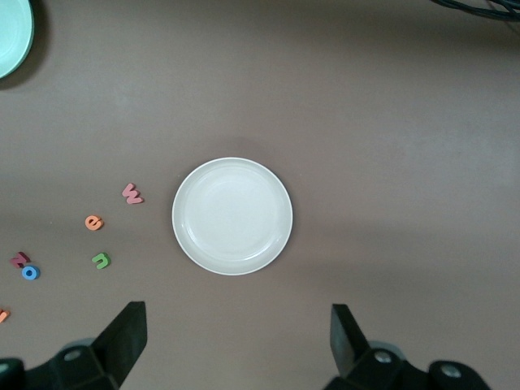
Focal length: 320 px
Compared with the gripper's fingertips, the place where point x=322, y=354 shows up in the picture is lower.
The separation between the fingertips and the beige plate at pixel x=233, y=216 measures 38 cm.
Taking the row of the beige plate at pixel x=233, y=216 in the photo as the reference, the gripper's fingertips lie below it.
